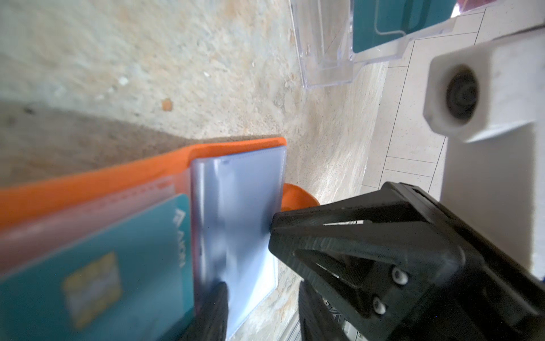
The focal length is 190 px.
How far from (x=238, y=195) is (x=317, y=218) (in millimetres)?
54

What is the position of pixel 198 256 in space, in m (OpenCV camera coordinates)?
(-0.026, 0.028, 0.077)

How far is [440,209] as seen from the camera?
0.112 metres

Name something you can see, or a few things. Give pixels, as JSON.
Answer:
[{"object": "clear acrylic tiered rack", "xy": [324, 58]}, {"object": "teal card", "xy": [103, 265]}]

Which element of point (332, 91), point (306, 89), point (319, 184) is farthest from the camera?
point (319, 184)

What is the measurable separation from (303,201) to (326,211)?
26mm

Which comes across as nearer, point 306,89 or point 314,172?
point 306,89

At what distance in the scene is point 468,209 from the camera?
98 mm

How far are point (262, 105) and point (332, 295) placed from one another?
0.345 ft

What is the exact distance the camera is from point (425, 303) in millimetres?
87

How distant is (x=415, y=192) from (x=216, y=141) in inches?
5.16

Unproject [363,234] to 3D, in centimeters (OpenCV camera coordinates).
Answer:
(5.0, 2.4, 9.4)

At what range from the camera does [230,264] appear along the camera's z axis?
0.094 meters

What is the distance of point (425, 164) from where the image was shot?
1.798ft

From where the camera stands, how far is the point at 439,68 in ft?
0.267

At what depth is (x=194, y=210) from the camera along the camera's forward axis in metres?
0.071

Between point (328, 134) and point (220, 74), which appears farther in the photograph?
point (328, 134)

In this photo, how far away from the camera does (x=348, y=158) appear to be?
32.8 centimetres
